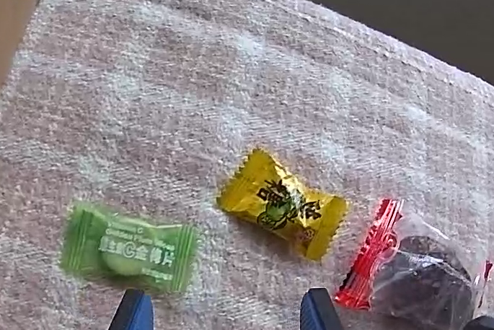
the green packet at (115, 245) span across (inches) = 0.9
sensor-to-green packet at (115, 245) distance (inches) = 6.0
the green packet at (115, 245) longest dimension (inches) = 1.9
